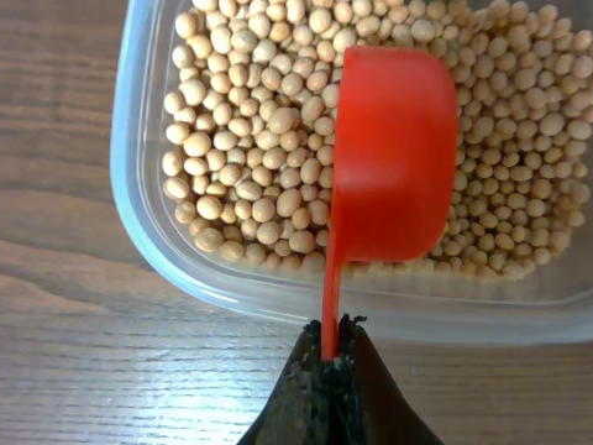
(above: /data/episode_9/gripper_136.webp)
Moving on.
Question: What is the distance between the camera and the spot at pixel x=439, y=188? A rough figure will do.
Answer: 10 cm

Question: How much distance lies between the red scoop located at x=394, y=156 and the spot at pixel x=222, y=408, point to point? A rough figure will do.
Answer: 14 cm

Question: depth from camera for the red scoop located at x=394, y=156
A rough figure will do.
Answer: 9 cm

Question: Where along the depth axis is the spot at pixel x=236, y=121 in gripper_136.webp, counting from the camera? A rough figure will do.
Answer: 12 cm

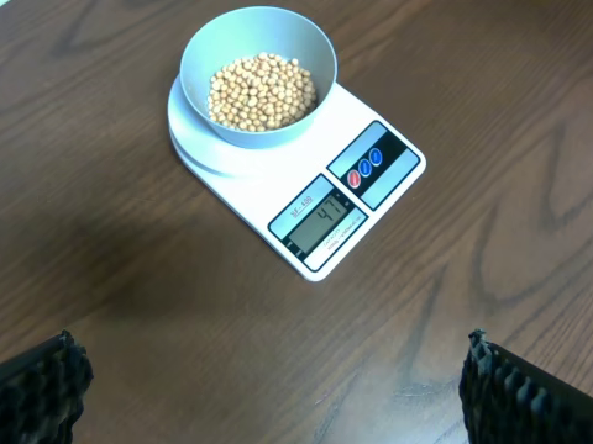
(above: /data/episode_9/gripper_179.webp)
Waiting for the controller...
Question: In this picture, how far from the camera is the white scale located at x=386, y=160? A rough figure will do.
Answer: 36 cm

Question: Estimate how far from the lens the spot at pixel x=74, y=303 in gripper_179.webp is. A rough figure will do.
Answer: 32 cm

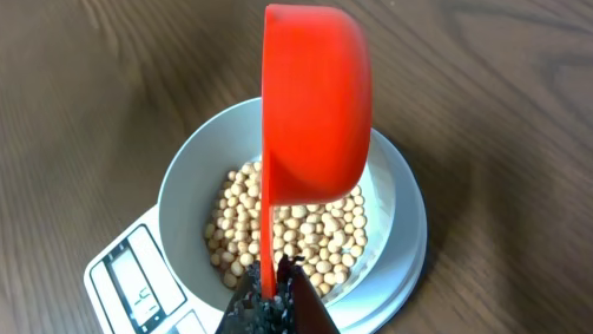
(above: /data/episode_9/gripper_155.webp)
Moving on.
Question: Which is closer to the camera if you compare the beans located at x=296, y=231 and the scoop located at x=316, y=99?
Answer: the scoop

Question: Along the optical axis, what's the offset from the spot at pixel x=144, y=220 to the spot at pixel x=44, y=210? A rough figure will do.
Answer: 5 cm

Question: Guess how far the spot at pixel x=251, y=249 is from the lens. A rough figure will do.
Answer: 21 cm

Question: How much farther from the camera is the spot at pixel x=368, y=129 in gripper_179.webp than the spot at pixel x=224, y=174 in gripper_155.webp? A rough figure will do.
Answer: 12 cm

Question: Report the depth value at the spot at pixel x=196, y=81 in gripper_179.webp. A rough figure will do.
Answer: 32 cm

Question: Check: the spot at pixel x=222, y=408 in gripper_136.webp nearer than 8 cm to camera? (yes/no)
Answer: no

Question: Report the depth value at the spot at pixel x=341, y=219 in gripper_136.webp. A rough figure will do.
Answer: 10 cm

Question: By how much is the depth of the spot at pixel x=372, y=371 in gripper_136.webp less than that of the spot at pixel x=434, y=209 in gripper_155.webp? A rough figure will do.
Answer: 19 cm

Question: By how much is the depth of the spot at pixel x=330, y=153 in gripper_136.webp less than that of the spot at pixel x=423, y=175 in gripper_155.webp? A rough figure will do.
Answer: 15 cm

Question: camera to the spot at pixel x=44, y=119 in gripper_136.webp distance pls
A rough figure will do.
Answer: 19 cm

